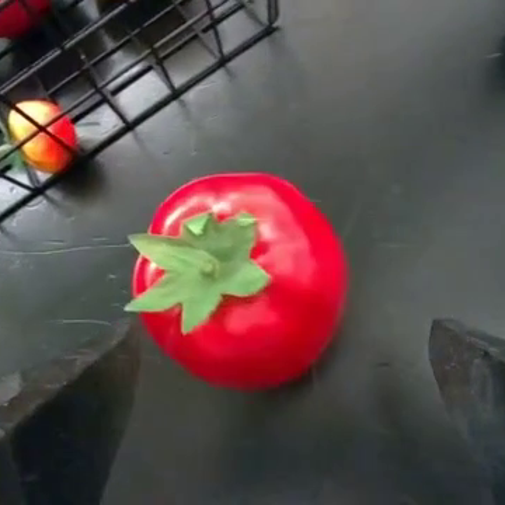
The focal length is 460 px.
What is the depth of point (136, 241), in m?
0.133
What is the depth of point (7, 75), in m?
0.258
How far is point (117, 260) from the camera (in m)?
0.204
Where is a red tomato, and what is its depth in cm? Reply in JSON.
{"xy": [240, 272], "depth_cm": 12.1}
